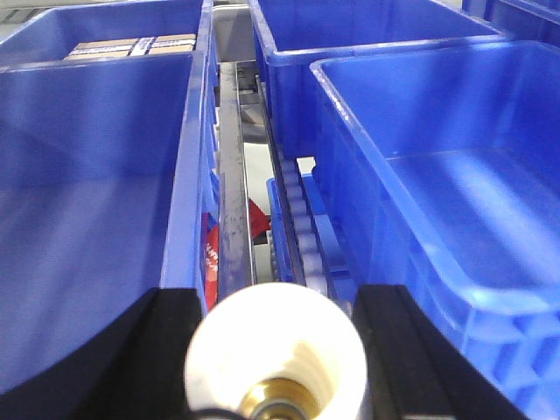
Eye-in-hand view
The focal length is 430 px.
Pixel [425, 238] is less than 40 cm from camera, true? Answer yes or no.
Yes.
Let me check the distance from pixel [150, 61] to pixel [425, 238]. Report lengths in cm. Number only.
41.6
Can you tell if pixel [197, 117] is closer to the camera than pixel [150, 61]? Answer yes or no.
Yes.
how far away is pixel [353, 40] from pixel [442, 279]
Report lengths in cm. Number only.
93.4
Measure pixel [462, 329] to pixel [360, 150], straight line. Report lengths in cm. Number only.
18.0
